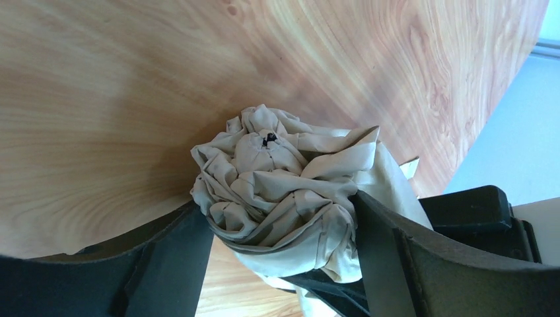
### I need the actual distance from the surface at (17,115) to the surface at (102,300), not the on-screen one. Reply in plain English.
Straight-line distance, the surface at (17,115) to the surface at (102,300): 2.5 inches.

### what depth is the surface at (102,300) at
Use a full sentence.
The distance between the camera and the surface at (102,300) comes out to 2.3 inches.

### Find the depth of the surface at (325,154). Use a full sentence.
The estimated depth of the surface at (325,154) from the camera is 5.3 inches.

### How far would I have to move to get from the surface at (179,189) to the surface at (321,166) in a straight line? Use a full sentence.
The Euclidean distance from the surface at (179,189) to the surface at (321,166) measures 2.7 inches.

